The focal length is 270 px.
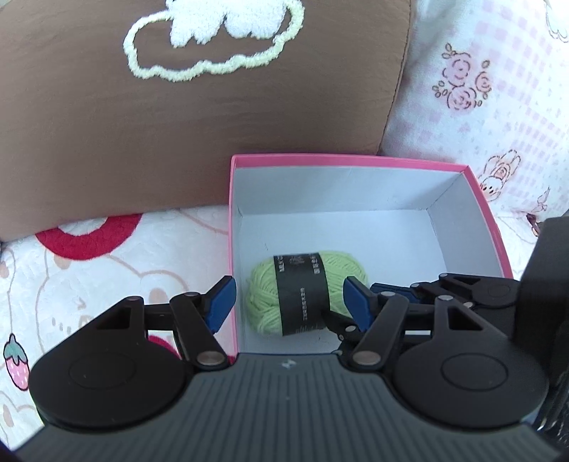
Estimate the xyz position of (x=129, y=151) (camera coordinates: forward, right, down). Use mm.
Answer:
(222, -154, -66)

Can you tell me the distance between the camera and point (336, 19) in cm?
16.9

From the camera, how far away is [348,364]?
59 mm

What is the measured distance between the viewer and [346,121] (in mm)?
242

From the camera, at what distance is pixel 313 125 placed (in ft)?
0.775

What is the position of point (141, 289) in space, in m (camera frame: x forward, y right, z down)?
(0.261, -0.165, 0.080)

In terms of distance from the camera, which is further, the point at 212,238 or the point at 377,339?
the point at 212,238

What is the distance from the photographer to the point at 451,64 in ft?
0.690

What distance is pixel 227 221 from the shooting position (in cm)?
31.6

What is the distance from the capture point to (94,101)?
0.597 feet

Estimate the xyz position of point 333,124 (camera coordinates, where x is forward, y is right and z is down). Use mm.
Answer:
(241, 45, -90)

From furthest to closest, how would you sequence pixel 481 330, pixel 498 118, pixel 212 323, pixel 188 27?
pixel 498 118, pixel 188 27, pixel 212 323, pixel 481 330

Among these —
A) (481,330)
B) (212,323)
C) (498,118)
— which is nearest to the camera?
(481,330)

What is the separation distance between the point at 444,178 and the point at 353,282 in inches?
9.67

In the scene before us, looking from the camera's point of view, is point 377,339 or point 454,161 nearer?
point 377,339

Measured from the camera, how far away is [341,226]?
0.336m

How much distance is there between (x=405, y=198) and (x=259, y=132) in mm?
213

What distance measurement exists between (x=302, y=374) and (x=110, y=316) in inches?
2.71

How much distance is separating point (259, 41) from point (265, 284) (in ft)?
0.664

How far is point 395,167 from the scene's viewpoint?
10.60 inches

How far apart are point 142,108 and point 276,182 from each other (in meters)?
0.153

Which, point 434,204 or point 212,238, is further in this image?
point 434,204

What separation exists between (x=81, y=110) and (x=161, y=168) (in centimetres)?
10.9
